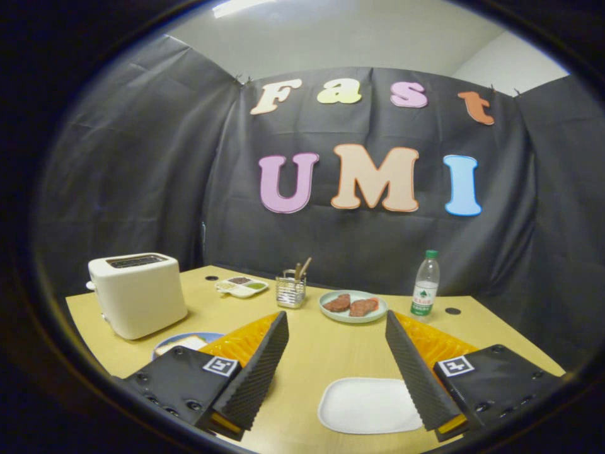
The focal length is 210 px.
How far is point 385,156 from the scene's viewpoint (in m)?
0.839

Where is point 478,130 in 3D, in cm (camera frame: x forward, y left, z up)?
(64.2, -84.1, 59.5)

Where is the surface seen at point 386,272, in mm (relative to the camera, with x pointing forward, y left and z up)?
(833, -364, -232)

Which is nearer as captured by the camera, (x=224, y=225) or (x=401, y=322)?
(x=401, y=322)

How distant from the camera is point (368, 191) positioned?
2.840 feet

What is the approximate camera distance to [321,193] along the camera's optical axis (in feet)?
3.096

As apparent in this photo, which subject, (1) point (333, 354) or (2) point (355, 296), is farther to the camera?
(2) point (355, 296)

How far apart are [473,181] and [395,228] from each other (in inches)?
18.14

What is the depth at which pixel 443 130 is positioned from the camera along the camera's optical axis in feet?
2.390

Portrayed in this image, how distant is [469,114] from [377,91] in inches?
20.70

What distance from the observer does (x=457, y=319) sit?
0.429m

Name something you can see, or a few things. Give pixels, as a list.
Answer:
- white tray [368, 405]
- toaster [138, 295]

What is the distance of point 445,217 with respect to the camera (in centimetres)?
73.4

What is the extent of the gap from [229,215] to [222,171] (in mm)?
301

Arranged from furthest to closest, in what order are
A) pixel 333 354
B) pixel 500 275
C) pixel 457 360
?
1. pixel 500 275
2. pixel 333 354
3. pixel 457 360

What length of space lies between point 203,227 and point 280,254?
50.3 cm

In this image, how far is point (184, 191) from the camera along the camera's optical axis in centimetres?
96.3

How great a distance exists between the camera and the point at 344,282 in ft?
2.962
